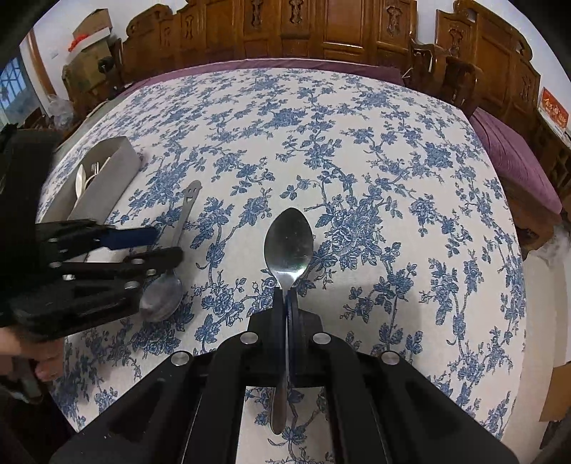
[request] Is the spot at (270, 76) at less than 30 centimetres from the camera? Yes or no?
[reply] no
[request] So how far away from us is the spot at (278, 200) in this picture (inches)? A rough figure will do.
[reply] 8 inches
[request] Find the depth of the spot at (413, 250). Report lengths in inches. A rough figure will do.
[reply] 7 inches
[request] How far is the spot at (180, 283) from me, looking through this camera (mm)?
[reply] 176 millimetres
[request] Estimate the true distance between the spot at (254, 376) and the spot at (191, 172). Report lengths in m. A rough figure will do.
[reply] 0.25 metres
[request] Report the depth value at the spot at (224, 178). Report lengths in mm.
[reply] 235 millimetres
